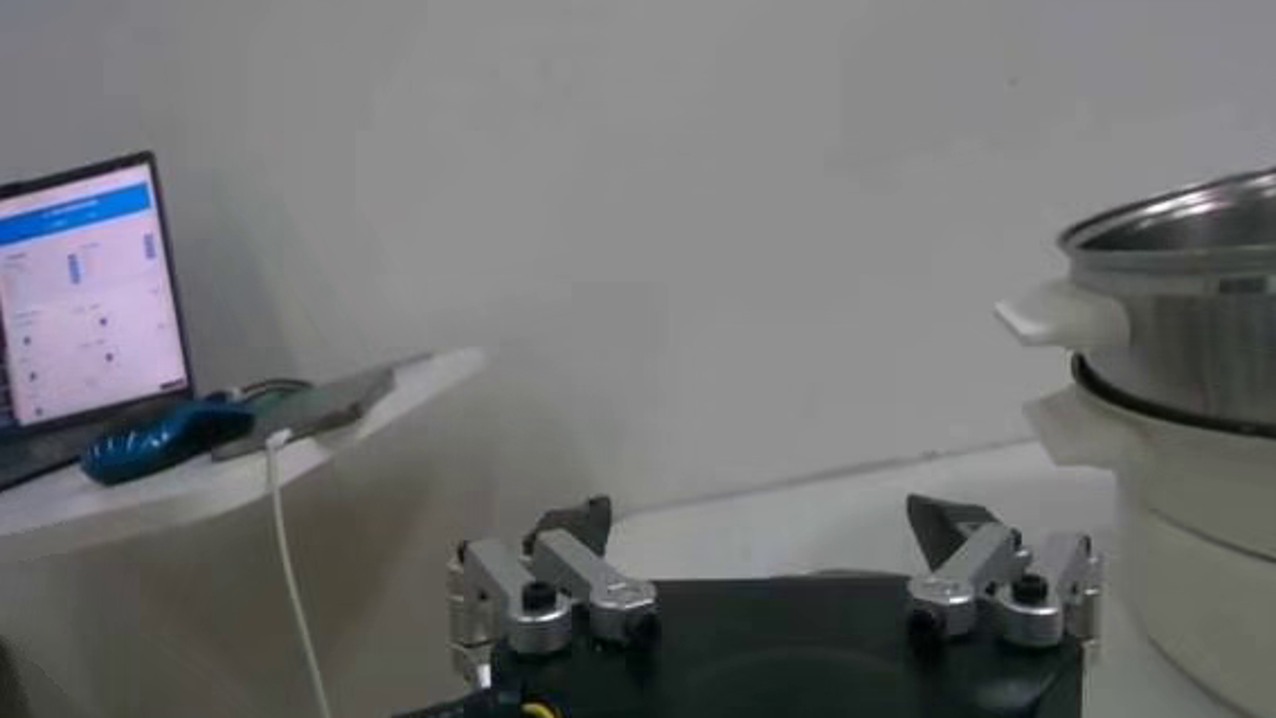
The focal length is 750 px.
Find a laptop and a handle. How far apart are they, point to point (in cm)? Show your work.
Laptop: pixel (93, 359), depth ≈ 71.3 cm
Handle: pixel (1063, 316), depth ≈ 33.8 cm
Difference in the image plane ≈ 76.3 cm
Depth difference = 71.3 − 33.8 = 37.5 cm
Distance = √(difference in the image plane² + depth difference²) = √(76.3² + 37.5²) = 85.0 cm
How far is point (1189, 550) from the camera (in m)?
0.33
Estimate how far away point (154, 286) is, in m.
0.71
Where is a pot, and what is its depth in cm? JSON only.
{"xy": [1243, 300], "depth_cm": 26.6}
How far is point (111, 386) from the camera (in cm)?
71.0
